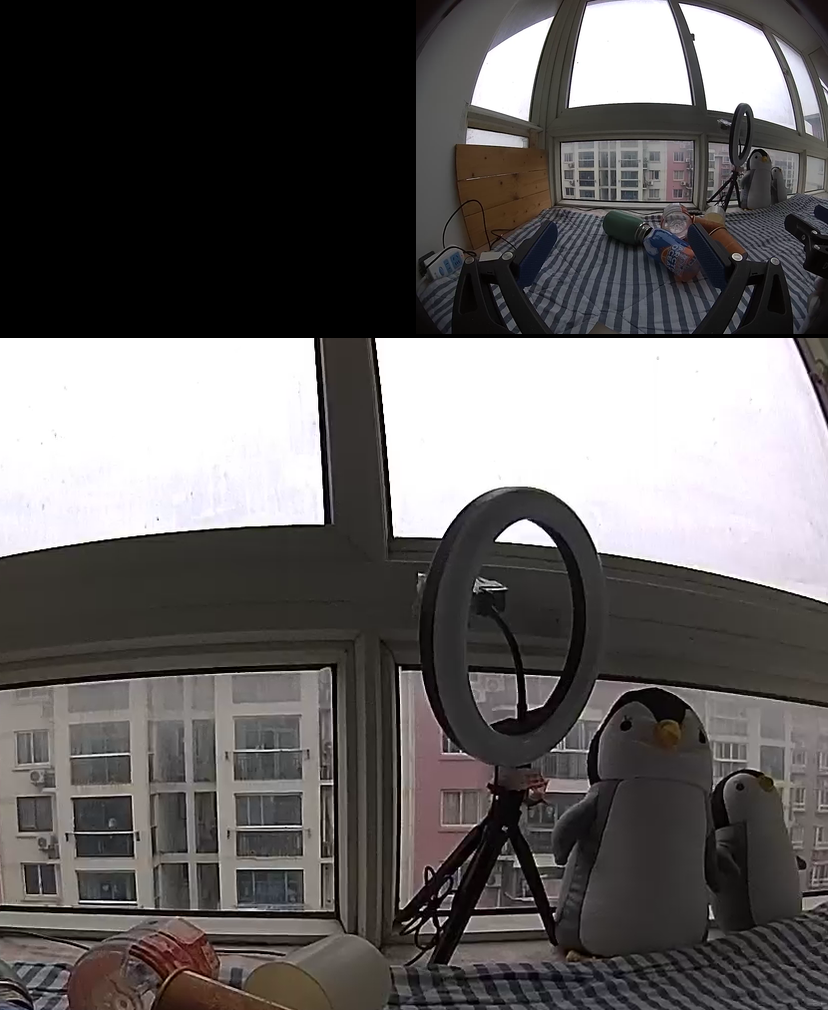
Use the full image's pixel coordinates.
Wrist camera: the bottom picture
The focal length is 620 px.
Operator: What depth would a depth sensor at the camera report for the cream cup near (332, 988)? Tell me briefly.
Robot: About 349mm.
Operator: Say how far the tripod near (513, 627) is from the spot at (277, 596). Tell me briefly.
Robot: Close to 253mm.
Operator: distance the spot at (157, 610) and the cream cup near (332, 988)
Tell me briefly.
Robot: Approximately 457mm.
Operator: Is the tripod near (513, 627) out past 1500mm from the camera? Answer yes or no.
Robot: no
